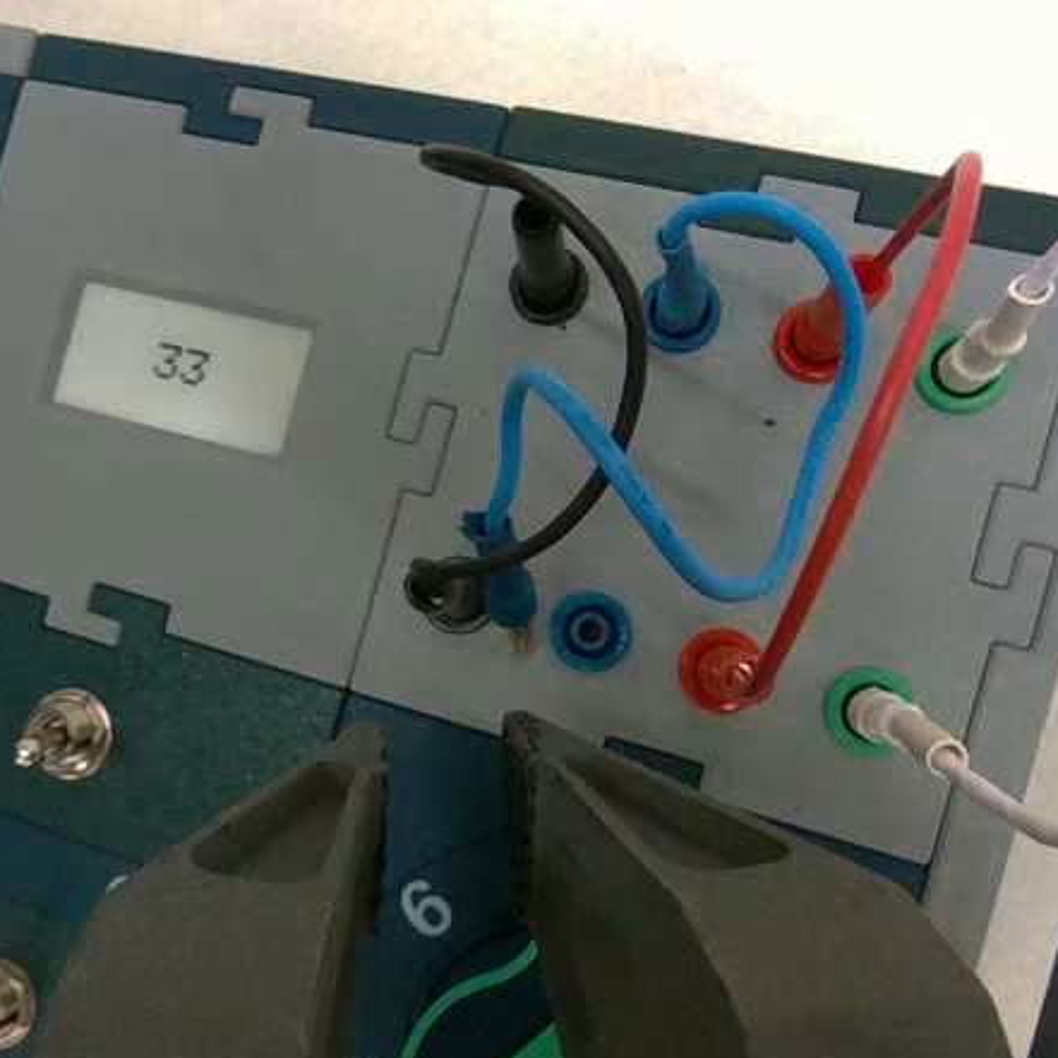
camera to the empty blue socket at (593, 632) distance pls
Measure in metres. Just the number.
0.176

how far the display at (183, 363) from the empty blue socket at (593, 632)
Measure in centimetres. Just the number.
9.4

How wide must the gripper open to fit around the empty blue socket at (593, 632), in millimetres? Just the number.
13

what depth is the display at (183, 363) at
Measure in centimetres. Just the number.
19.9

